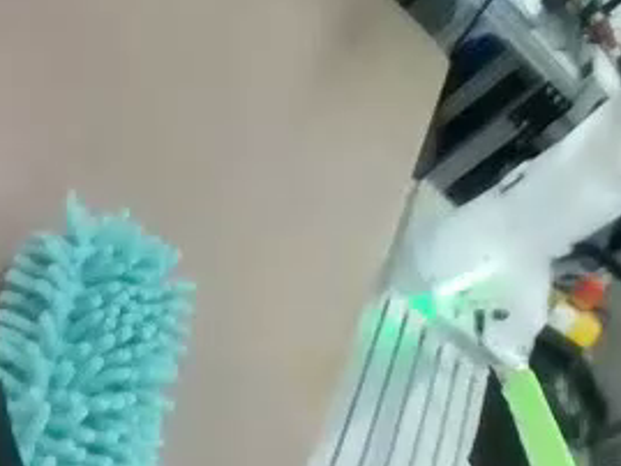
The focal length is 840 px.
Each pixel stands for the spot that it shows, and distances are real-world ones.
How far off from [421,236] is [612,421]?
396mm

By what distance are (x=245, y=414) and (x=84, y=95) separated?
254 mm

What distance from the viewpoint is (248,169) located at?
673 millimetres

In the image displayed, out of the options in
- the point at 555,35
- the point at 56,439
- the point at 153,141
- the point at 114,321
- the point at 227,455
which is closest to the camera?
the point at 56,439

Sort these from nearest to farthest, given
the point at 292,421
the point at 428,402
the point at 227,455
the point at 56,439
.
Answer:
the point at 56,439 < the point at 227,455 < the point at 292,421 < the point at 428,402

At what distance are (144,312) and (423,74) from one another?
61.3 cm

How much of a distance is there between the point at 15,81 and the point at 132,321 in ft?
0.66

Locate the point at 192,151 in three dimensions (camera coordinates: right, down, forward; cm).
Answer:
(-9.0, -6.3, 63.7)

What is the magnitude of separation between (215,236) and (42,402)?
22.6 cm

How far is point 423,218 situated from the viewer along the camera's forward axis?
1.07 metres

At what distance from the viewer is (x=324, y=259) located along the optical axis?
26.78 inches

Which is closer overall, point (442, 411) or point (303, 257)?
point (303, 257)

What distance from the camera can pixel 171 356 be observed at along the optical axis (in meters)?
0.48

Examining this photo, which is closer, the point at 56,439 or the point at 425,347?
the point at 56,439

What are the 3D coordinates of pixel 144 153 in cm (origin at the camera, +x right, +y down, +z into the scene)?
(-12.0, -5.7, 59.7)

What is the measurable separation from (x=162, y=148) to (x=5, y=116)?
0.13 m

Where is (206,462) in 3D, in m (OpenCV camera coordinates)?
(-0.062, 0.142, 0.500)

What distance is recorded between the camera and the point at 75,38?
2.003 feet

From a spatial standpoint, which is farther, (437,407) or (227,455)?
(437,407)

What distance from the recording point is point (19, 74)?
1.811 feet

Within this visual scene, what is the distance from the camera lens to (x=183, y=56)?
690mm

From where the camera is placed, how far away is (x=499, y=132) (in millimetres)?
2107

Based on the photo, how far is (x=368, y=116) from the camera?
85.1cm
